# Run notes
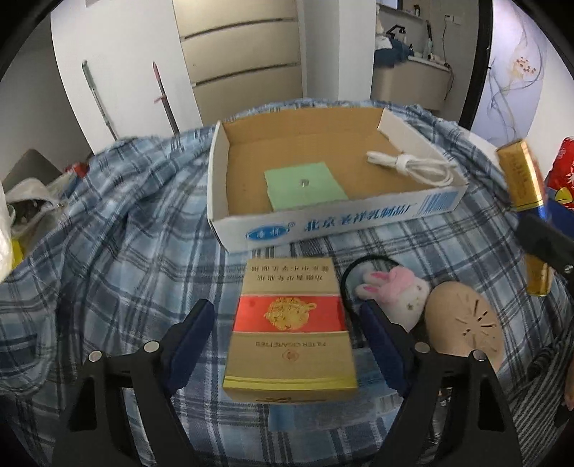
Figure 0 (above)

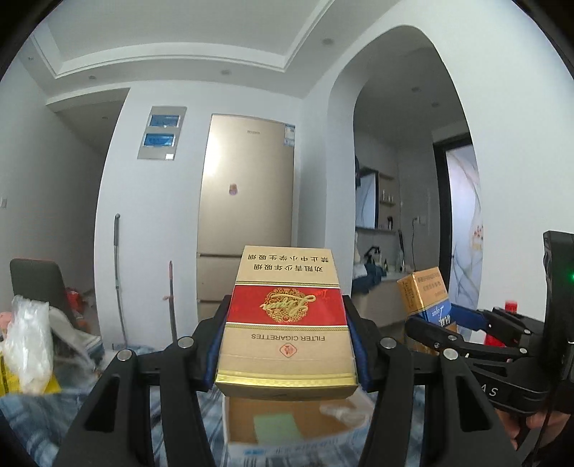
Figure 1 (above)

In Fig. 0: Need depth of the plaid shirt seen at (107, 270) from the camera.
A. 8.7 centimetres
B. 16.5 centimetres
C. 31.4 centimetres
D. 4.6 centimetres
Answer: B
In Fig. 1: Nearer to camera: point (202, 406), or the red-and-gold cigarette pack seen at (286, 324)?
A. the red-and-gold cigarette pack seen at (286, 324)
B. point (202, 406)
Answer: A
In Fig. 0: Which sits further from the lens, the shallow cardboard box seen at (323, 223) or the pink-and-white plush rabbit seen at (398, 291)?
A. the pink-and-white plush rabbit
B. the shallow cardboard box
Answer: B
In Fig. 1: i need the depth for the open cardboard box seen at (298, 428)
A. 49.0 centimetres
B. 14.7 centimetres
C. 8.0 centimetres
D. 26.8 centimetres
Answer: D
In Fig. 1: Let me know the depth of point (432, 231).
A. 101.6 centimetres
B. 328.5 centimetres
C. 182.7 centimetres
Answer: C
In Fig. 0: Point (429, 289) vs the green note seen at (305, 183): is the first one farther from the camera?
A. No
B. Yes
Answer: A
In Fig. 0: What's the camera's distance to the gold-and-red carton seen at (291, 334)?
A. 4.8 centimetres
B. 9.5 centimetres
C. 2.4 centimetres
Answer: B
